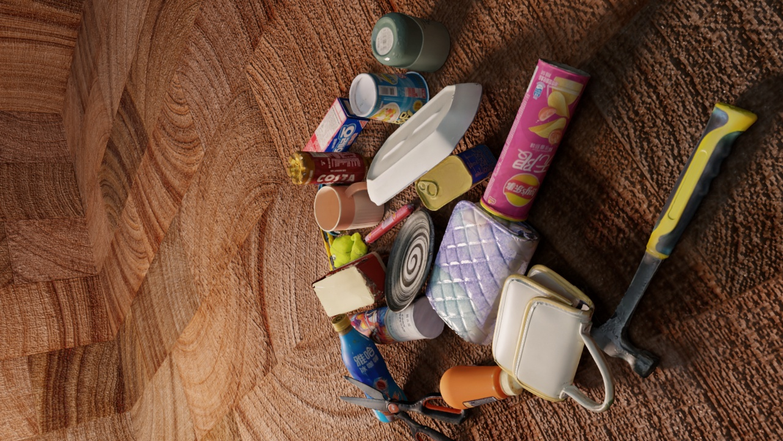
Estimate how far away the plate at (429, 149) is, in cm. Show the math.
Opposite edges: (367, 190), (482, 90)
Actual size: about 24.1 cm
Size in the image = sqrt((482 - 367)^2 + (190 - 90)^2) = 152 px
Focal length: about 560 px
Distance = focal length * actual size / size in the image = 560 * 24.1 / 152 = 88.8 cm
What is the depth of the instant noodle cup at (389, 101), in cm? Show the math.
Opposite edges: (349, 99), (429, 97)
Actual size: about 13.6 cm
Size in the image = sqrt((429 - 349)^2 + (99 - 97)^2) = 80 px
Distance = focal length * actual size / size in the image = 560 * 13.6 / 80 = 95.2 cm
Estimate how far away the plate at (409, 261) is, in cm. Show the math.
Opposite edges: (421, 209), (399, 310)
Actual size: about 17.4 cm
Size in the image = sqrt((421 - 399)^2 + (310 - 209)^2) = 103 px
Distance = focal length * actual size / size in the image = 560 * 17.4 / 103 = 94.6 cm
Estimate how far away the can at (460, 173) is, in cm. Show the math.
Opposite edges: (420, 199), (490, 151)
Actual size: about 12.8 cm
Size in the image = sqrt((490 - 420)^2 + (199 - 151)^2) = 85 px
Distance = focal length * actual size / size in the image = 560 * 12.8 / 85 = 84.3 cm
